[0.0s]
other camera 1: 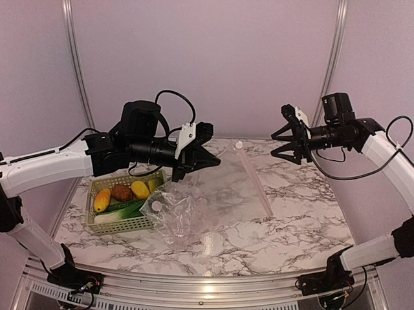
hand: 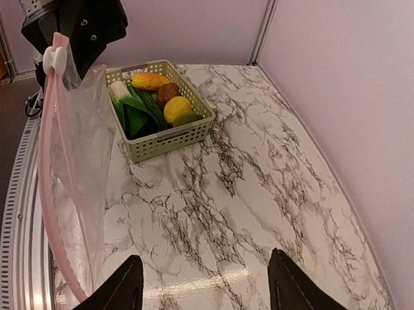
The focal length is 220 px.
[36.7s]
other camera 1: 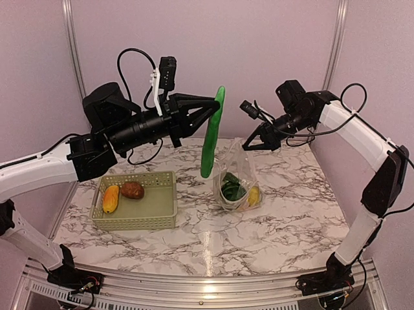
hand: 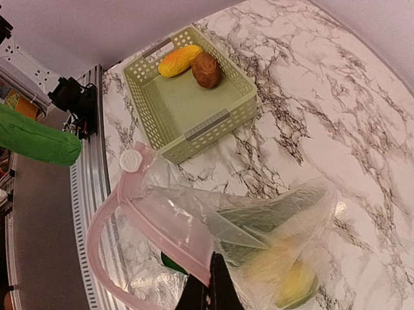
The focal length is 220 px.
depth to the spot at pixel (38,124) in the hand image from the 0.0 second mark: 50.9 centimetres
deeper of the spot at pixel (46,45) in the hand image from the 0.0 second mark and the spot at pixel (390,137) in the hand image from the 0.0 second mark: The spot at pixel (390,137) in the hand image from the 0.0 second mark
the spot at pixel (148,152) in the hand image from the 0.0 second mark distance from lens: 48.0 centimetres
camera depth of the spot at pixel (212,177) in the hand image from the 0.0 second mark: 49.7 centimetres
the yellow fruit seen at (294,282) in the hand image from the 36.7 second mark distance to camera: 28.0 centimetres
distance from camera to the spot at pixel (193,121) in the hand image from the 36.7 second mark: 46.8 centimetres
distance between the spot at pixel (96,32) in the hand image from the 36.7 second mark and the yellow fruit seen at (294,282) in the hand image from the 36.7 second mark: 84.3 centimetres
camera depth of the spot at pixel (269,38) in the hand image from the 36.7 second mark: 49.9 centimetres
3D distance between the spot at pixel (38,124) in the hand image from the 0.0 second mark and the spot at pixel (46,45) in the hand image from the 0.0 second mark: 48.1 centimetres
